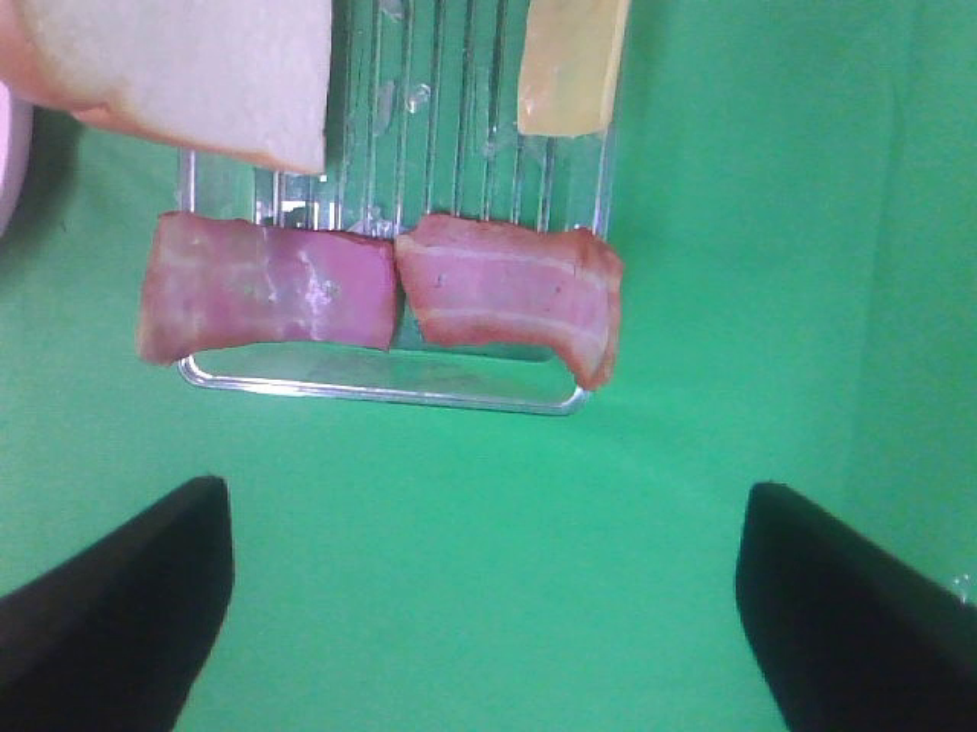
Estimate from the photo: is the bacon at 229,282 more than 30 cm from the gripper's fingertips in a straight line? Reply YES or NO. NO
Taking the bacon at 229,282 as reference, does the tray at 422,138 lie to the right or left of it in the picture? right
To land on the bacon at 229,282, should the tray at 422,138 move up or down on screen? down
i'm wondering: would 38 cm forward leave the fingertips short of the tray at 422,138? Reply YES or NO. NO
